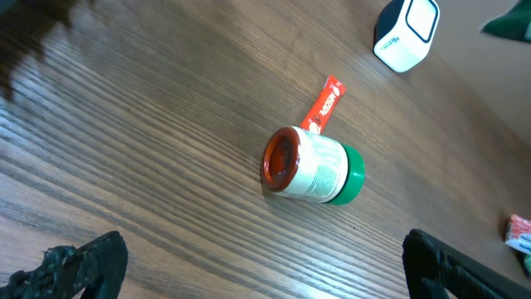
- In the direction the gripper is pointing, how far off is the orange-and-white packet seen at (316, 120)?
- 24.5 centimeters
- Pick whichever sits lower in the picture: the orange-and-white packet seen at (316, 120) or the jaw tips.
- the jaw tips
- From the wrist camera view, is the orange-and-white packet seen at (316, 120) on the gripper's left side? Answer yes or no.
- no
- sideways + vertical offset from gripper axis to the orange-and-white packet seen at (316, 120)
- 6.2 centimeters right, then 4.1 centimeters down
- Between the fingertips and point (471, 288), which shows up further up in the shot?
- the fingertips
